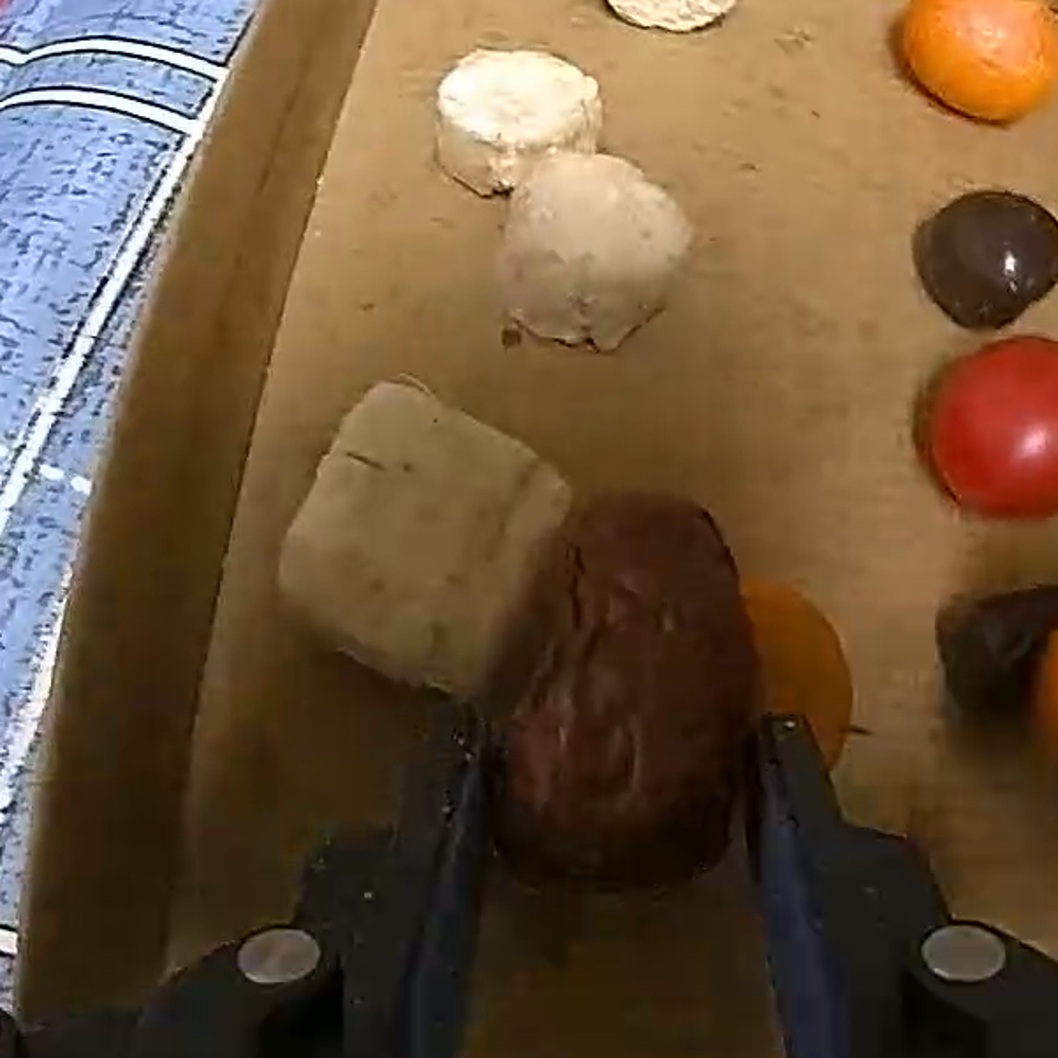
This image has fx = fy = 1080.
Q1. If the gripper ignored the item closer to the image's top edge, which of the tomato at (1021, 433) or the fruit at (981, 44) would it pick?
A1. the tomato

Q2. Which of the fruit at (981, 44) or the tomato at (1021, 433) would a wiper moving downward from the image's top border reach sooner?
A2. the fruit

Q3. Which direction, left or right, would a camera pan that heads away from the fruit at (981, 44)?
A3. left

Q4. Would the tomato at (1021, 433) sit on the right once the photo is rotated through 180 degrees?
A4. no

